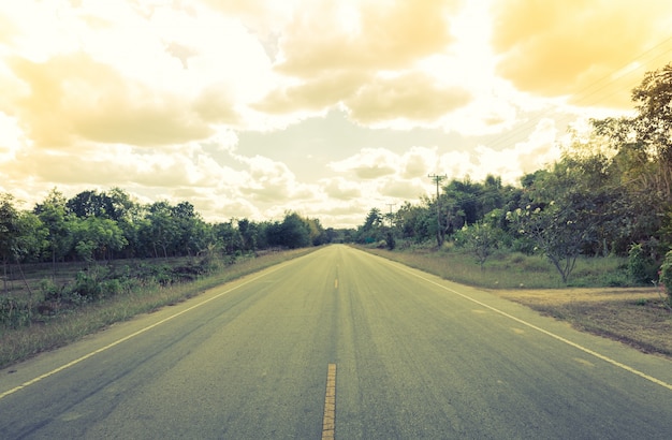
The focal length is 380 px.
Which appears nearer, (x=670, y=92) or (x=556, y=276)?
(x=670, y=92)

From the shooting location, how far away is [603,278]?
16.8m

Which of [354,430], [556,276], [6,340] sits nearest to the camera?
[354,430]

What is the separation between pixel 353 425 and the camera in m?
3.78

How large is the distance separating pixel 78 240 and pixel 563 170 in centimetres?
4841

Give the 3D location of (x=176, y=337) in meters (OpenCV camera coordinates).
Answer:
(-3.38, 2.49, 7.97)

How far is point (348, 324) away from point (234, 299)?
19.9ft

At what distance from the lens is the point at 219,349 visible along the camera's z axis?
6.88 m

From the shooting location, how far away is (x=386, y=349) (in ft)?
21.7

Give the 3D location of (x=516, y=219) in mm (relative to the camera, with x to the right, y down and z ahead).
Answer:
(8846, -26, 18406)

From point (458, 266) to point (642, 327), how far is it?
18240 mm

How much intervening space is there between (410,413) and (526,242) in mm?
34505

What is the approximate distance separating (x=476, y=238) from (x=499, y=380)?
2180cm

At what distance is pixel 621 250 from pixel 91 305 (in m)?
27.5

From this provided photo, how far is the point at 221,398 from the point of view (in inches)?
181

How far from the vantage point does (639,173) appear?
17.1 metres

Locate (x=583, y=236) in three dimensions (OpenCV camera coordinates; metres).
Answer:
(10.56, 0.71, 16.06)

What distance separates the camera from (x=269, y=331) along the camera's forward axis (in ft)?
26.9

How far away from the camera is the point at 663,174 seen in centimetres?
1500

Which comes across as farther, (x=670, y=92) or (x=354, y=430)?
(x=670, y=92)

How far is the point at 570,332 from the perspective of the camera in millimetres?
7922

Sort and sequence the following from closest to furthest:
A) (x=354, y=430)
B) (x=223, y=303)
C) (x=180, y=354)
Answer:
(x=354, y=430)
(x=180, y=354)
(x=223, y=303)

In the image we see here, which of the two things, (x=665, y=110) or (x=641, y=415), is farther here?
(x=665, y=110)
